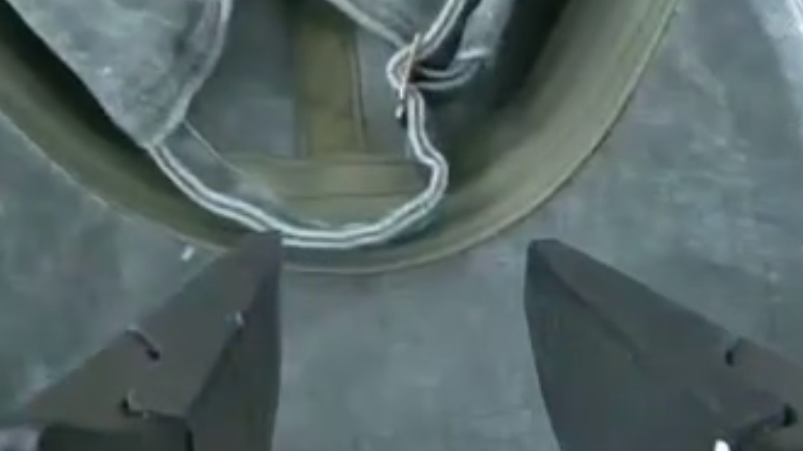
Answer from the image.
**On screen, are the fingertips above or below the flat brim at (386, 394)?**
Above

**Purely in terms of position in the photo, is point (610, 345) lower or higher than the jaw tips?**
Lower

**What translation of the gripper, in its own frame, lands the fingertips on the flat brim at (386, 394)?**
0.1 in left, 1.3 in down and 0.6 in forward

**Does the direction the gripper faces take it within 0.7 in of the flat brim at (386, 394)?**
No

